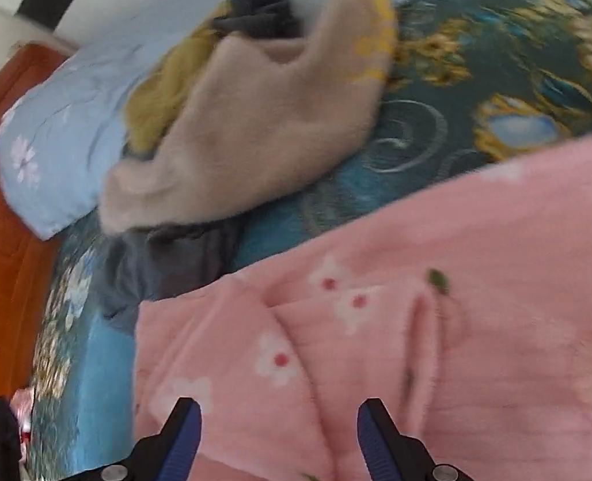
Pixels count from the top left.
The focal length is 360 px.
Camera-wise, point <355, 175> or point <227, 242>, which is closer? Return JSON.
=> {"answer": "point <355, 175>"}
Depth to point <278, 227>, please. In m, please. Roughly is fine. Return JSON.
=> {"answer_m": 0.33}
Determine the distance from point <47, 175> to point <278, 227>. In m, please. Roughly is fine. Return JSON.
=> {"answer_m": 0.87}
How much larger is the depth of point <51, 56> than that of point <135, 62>, in m? Roughly is fine. Return JSON.
=> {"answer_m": 0.47}
